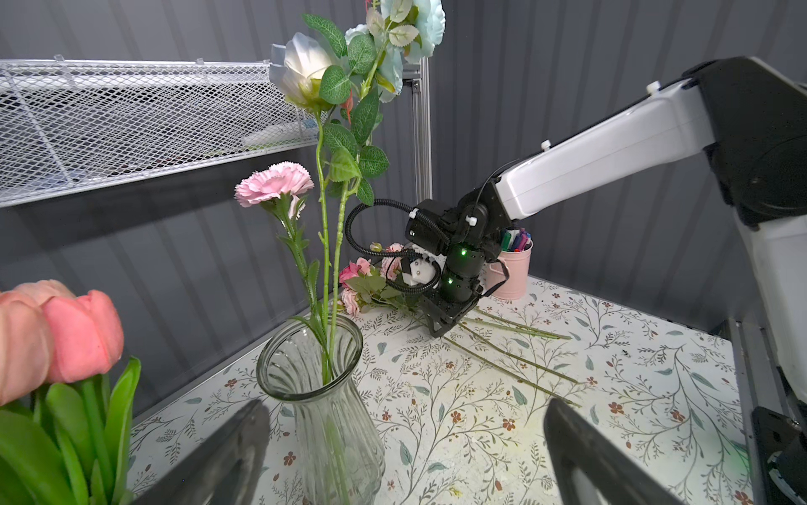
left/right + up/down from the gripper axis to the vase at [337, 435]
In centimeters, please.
left by 6.6 cm, then down by 19.3 cm

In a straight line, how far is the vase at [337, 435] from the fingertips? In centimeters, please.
23.2 cm

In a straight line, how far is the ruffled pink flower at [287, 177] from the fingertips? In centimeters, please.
24.6 cm

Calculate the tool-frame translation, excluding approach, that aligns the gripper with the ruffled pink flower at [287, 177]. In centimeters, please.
left by 11.4 cm, then up by 2.4 cm

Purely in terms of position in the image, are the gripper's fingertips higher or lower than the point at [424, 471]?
higher

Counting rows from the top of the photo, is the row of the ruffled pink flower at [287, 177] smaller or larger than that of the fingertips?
smaller

